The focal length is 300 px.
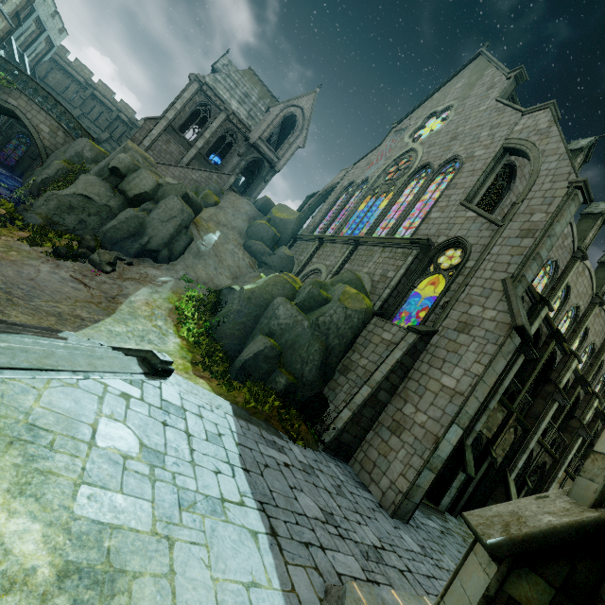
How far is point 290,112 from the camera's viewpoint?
32.9 meters

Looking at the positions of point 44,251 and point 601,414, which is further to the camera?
point 601,414

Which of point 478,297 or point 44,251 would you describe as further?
point 44,251

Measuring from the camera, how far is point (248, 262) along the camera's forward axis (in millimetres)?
23281

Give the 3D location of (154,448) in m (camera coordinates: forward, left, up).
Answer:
(4.95, 2.42, -2.39)

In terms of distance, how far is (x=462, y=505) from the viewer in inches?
645

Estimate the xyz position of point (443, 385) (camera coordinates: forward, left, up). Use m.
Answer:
(10.95, -5.12, -2.99)

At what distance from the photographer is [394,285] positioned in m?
15.2

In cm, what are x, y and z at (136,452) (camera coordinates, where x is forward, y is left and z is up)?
(458, 251, -227)

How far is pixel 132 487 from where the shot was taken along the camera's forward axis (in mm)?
3947

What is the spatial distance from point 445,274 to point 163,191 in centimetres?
1610

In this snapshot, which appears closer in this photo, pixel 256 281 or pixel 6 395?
pixel 6 395

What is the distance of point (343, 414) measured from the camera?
11.7 metres

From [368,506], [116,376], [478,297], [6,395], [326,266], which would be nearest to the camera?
[6,395]

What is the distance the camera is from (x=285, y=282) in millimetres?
16391

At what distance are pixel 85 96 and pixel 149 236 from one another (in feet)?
128

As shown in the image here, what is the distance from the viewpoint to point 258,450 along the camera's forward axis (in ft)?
24.7

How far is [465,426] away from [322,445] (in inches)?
197

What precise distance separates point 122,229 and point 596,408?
1386 inches

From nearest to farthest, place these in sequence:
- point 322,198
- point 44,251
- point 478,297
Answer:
point 478,297
point 44,251
point 322,198

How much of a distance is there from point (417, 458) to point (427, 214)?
13196 millimetres

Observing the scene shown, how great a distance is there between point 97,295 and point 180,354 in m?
4.22

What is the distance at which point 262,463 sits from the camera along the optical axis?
7.03m
